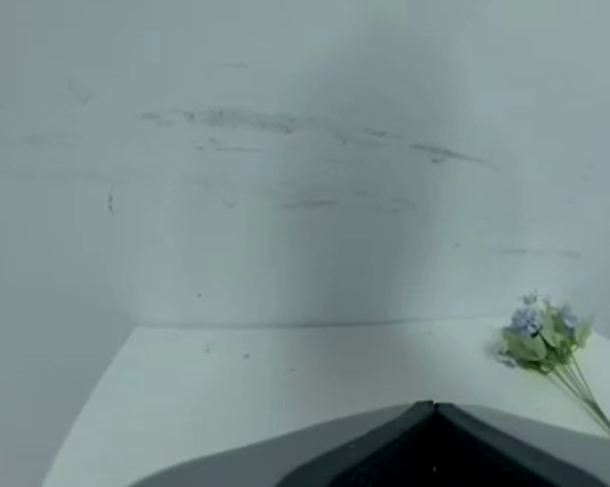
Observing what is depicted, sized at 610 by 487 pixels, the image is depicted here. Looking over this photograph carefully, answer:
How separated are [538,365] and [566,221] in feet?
1.141

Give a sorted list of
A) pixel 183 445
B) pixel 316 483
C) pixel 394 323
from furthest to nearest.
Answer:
pixel 394 323
pixel 183 445
pixel 316 483

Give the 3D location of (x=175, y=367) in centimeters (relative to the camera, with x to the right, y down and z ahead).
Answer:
(-16.1, 14.2, 36.8)

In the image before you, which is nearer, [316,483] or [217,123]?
[316,483]

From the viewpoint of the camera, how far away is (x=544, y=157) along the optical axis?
17.06 inches

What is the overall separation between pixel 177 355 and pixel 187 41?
0.391m

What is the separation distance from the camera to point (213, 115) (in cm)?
40.2

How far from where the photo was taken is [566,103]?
1.347 ft

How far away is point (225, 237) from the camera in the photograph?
436 mm

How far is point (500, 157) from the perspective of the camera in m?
0.430

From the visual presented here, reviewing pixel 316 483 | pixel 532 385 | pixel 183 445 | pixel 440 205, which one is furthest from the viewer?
pixel 440 205

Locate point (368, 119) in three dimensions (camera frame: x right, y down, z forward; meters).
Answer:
(0.080, -0.176, 0.411)

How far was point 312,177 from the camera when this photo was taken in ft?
1.397

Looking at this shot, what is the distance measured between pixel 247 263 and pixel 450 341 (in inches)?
12.69

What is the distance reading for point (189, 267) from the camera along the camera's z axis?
0.442m

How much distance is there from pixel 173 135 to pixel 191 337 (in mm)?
262

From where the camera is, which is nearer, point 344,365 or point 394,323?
point 344,365

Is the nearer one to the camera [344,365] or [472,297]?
[344,365]

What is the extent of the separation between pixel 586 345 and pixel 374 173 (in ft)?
1.613

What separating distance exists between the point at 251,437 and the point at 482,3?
2.214 ft

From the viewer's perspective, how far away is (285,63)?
15.40 inches

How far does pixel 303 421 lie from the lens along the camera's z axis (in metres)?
0.285

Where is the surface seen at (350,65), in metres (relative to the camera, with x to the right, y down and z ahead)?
(0.047, -0.247, 0.393)
